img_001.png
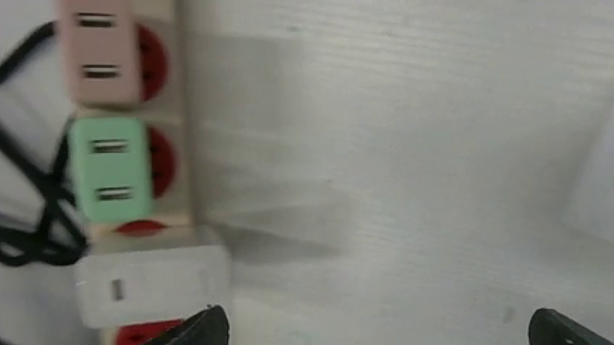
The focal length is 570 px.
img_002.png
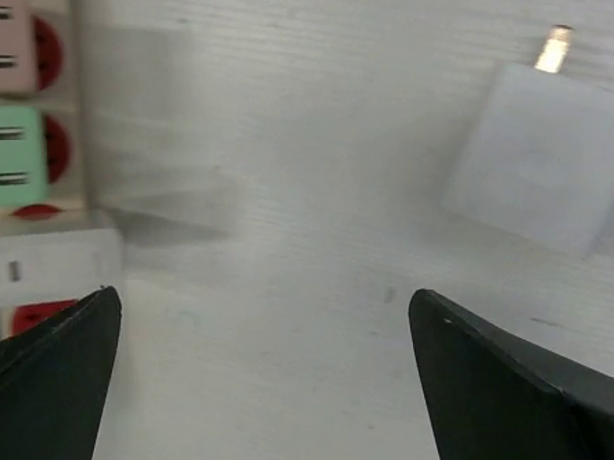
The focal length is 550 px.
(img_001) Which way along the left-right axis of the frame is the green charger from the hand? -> left
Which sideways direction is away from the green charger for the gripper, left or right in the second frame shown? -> right
